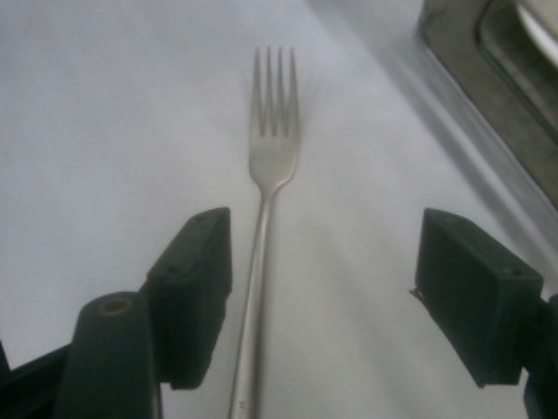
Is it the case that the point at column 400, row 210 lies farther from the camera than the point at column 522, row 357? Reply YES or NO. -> YES
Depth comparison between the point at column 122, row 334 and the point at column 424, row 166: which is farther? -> the point at column 424, row 166
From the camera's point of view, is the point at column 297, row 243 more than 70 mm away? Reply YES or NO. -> YES
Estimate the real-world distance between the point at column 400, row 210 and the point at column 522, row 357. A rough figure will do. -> about 107 mm
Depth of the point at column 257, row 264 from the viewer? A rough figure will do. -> about 174 mm
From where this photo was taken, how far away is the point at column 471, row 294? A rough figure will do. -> about 75 mm
